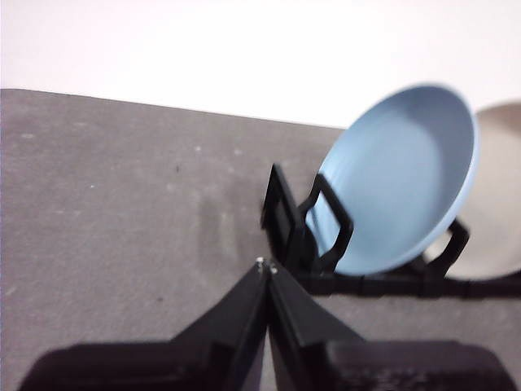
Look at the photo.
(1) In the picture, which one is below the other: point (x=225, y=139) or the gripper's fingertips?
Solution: the gripper's fingertips
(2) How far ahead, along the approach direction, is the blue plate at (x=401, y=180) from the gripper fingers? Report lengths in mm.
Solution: 232
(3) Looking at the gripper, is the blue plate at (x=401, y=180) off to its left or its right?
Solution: right
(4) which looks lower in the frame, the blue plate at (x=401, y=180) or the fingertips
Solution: the fingertips
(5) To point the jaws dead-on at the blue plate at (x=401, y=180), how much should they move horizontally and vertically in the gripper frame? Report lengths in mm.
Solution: right: 133 and down: 42
